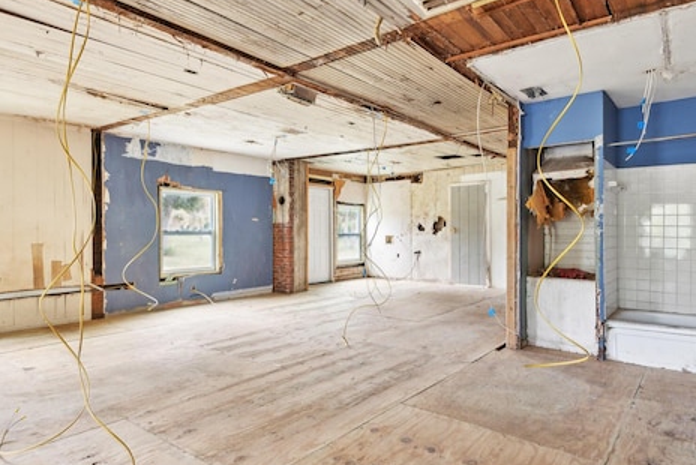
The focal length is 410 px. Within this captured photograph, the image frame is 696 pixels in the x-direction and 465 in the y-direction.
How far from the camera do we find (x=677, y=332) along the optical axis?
3324 millimetres

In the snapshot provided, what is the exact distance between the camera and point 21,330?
5.31 metres

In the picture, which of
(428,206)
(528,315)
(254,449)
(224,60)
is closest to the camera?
(254,449)

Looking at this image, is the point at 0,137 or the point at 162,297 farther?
the point at 162,297

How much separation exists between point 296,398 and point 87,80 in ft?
11.1

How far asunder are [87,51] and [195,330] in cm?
324

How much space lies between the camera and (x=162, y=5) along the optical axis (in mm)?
2580

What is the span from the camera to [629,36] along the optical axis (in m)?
2.67

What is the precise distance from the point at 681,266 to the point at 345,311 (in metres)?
4.13

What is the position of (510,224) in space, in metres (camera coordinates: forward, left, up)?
(4.17, -1.69, 0.09)

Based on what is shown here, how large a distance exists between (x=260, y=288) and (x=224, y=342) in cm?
332

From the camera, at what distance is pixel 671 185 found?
3.80 m

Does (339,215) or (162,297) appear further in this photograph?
(339,215)

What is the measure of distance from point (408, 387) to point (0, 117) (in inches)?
220

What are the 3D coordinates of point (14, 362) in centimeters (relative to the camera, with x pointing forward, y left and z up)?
(408, 311, -121)

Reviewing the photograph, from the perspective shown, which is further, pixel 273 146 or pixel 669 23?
pixel 273 146

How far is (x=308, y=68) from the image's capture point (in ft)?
11.4

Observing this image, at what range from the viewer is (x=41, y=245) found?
17.8 ft

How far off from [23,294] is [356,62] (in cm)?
498

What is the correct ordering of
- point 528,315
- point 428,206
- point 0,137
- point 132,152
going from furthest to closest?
point 428,206 > point 132,152 > point 0,137 > point 528,315

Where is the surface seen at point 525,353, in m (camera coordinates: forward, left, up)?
(3.96, -1.75, -1.18)

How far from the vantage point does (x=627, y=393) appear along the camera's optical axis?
9.62 feet

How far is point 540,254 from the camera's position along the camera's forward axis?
172 inches
